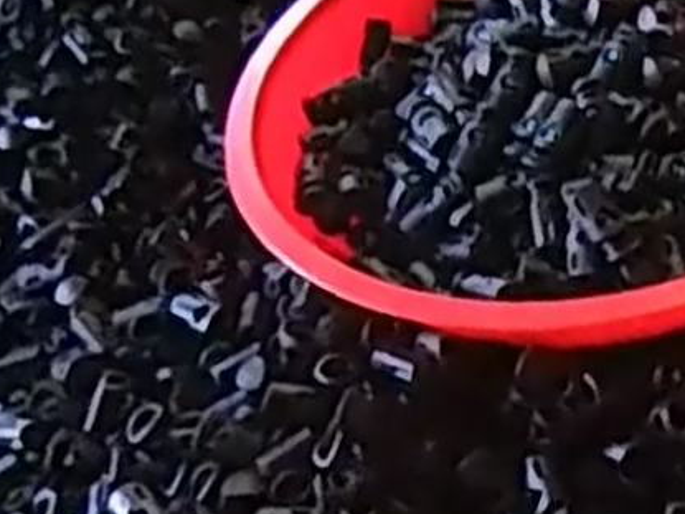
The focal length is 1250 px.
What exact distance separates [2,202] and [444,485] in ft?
0.778

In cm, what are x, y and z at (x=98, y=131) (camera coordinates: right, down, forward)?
(-9.6, -5.2, 53.6)

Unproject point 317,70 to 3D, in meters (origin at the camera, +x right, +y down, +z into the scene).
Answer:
(-0.009, -0.074, 0.503)

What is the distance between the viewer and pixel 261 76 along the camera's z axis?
0.490 metres

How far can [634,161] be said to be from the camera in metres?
0.411

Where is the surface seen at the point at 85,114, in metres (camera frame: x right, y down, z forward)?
(-0.103, -0.059, 0.541)

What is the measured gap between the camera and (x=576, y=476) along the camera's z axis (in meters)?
0.374

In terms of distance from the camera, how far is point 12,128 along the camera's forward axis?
1.789ft

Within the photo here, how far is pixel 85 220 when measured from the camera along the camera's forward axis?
1.688 ft

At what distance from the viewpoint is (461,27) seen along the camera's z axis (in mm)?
510

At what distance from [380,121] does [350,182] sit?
0.035 meters

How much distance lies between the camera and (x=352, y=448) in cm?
38.5

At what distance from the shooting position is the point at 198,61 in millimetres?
550

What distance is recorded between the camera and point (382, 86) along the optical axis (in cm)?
49.5
